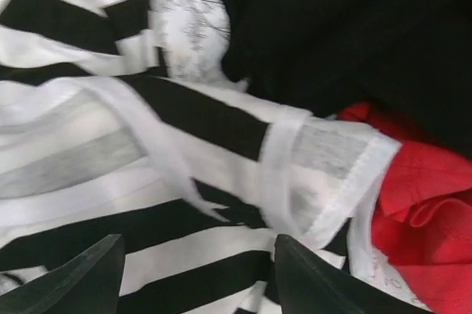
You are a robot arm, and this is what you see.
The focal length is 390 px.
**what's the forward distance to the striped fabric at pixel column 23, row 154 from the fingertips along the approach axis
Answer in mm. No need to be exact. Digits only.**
42

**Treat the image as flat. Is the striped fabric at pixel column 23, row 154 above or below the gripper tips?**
above

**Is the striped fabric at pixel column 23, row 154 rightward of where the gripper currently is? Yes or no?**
no

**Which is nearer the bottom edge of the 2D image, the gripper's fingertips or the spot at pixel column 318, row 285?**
the spot at pixel column 318, row 285

